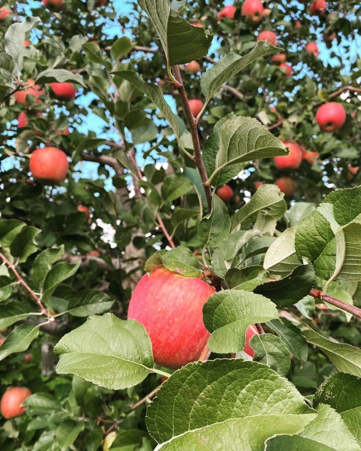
Can you estimate how wide the green leaf @ (x=107, y=352) actually is? [m]
=> Approx. 0.051m.
Jaw opening for the red apple @ (x=172, y=314)? [m]
=> Approx. 0.079m.
